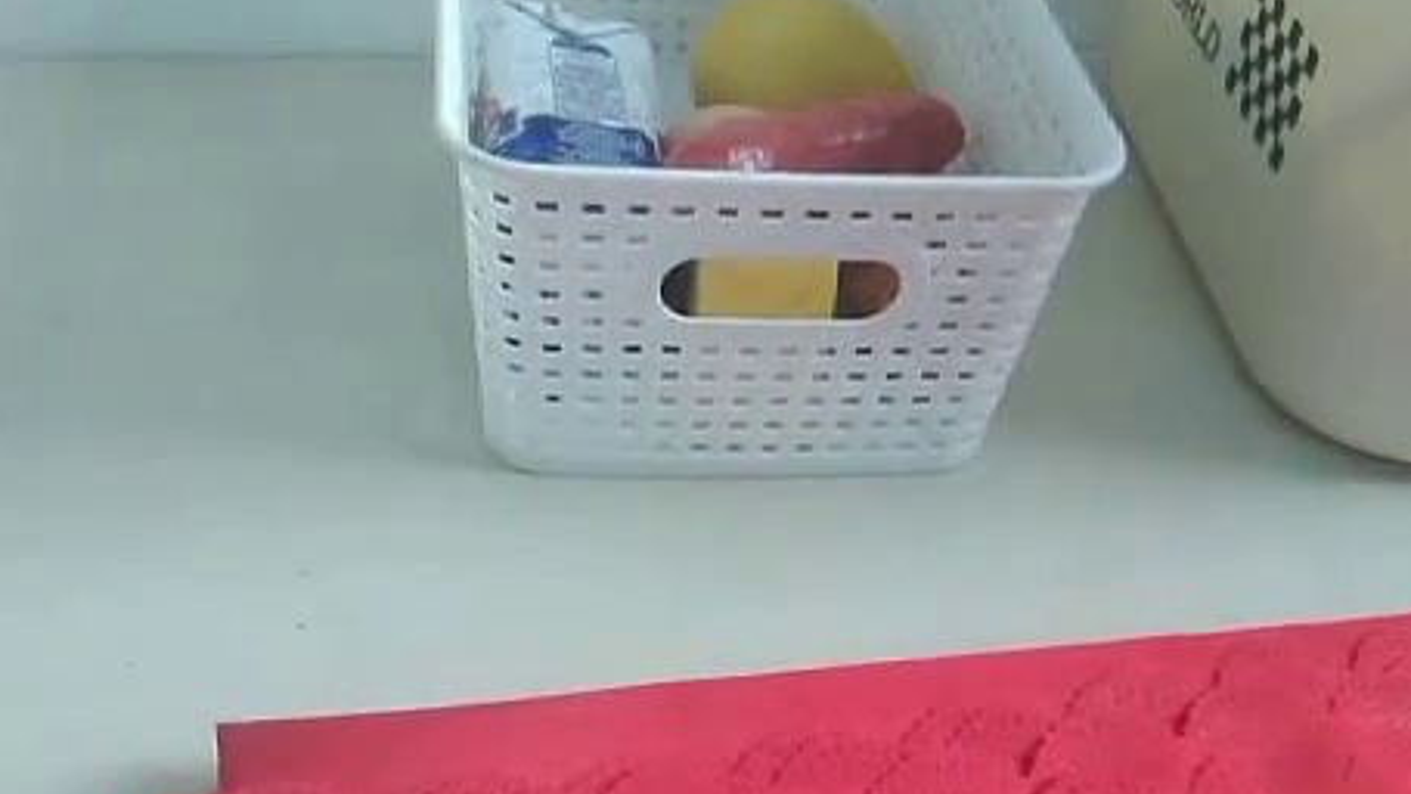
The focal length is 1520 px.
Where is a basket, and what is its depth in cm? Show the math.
Pixel: (603, 386)
Endpoints: (463, 206), (1083, 206)
Apparent span = 1083 − 463 = 620 px
True span ≈ 13.0 cm
Distance = focal length × true span ÷ apparent span = 1520 × 13.0 ÷ 620 = 31.9 cm
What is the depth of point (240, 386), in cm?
38.1
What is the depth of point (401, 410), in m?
0.381
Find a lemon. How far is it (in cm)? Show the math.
Pixel: (783, 48)
Endpoints: (696, 49), (897, 49)
Apparent span = 897 − 696 = 201 px
True span ≈ 5.7 cm
Distance = focal length × true span ÷ apparent span = 1520 × 5.7 ÷ 201 = 43.1 cm
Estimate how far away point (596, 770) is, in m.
0.306
